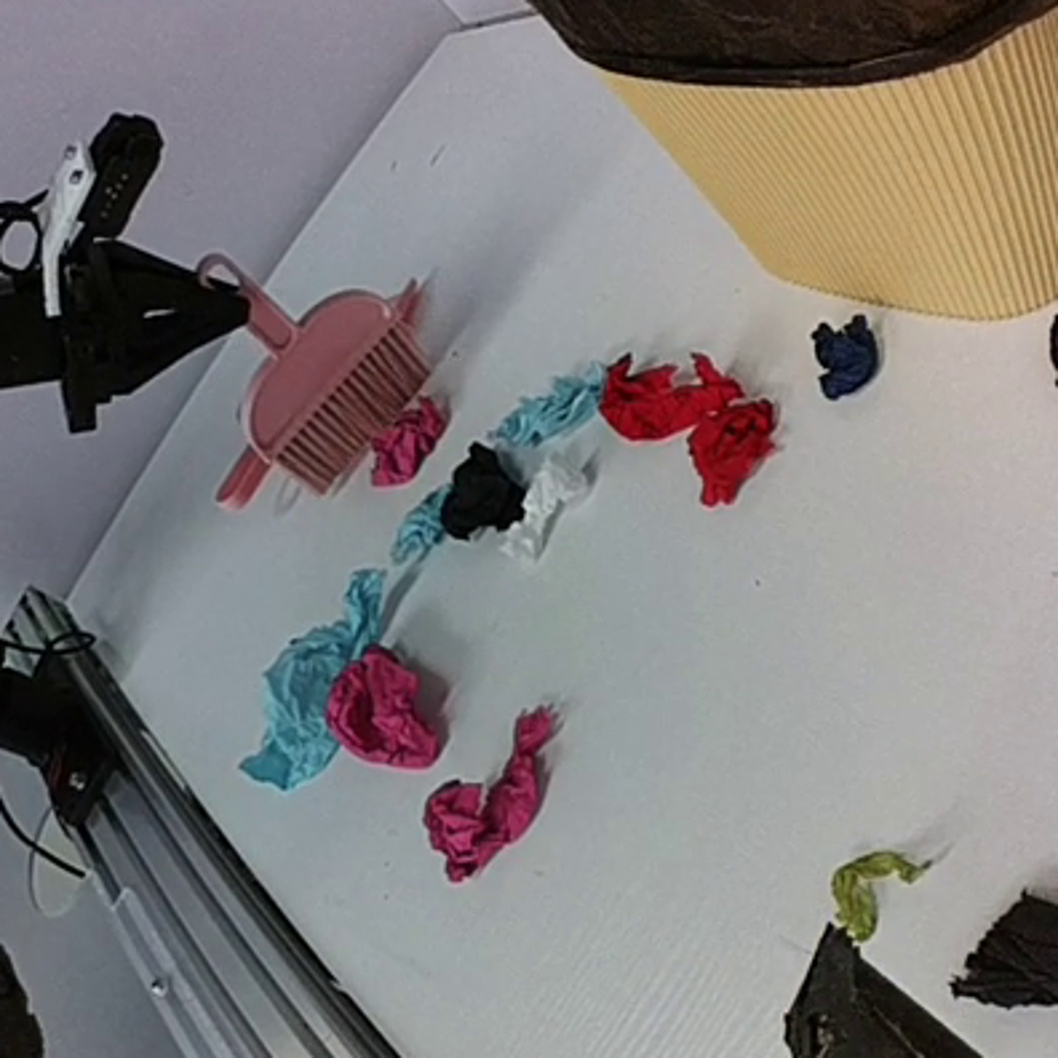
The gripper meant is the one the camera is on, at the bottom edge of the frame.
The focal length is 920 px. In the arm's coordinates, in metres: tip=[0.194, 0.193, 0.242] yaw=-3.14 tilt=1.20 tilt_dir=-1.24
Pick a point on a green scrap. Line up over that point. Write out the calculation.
Green scrap: at (858, 883)
Where the gripper would land: (893, 1044)
Gap right in the image ≈ -0.002 m
Gap up in the image ≈ 0.059 m
Image right, in the arm's axes = (cos(yaw), sin(yaw)) = (cos(-3.14), sin(-3.14)) = (-1.000, -0.002)
Image up, in the arm's axes = (-sin(yaw), cos(yaw)) = (0.002, -1.000)
Move = gap right × image right + gap up × image up = -0.002 × (-1.000, -0.002) + 0.059 × (0.002, -1.000) = (0.002, -0.059) m
Target = tip + move = (0.194, 0.193) + (0.002, -0.059) = (0.196, 0.134) m
Length of the move = √(0.002² + (-0.059)²) = 0.059 m
Already lined up (within 0.02 m)? 0.059 ≥ 0.02, so no
